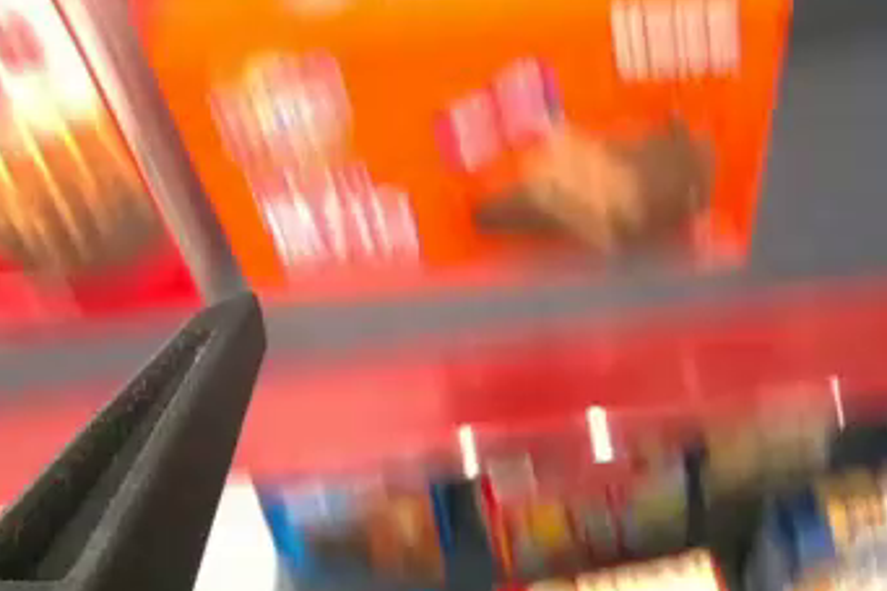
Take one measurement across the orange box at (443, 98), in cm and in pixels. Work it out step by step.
Real span ≈ 15.6 cm
Edges: (179, 121), (778, 70)
Apparent span = sqrt((778 - 179)^2 + (121 - 70)^2) = 601 px
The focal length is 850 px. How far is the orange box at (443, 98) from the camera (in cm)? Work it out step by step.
Depth = focal length * real span / apparent span = 850 * 15.6 / 601 = 22.1 cm
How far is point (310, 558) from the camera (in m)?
0.561
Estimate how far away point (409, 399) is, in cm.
24.7
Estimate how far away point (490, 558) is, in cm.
57.6
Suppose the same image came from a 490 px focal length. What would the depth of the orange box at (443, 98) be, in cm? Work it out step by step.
Depth = focal length * real span / apparent span = 490 * 15.6 / 601 = 12.7 cm
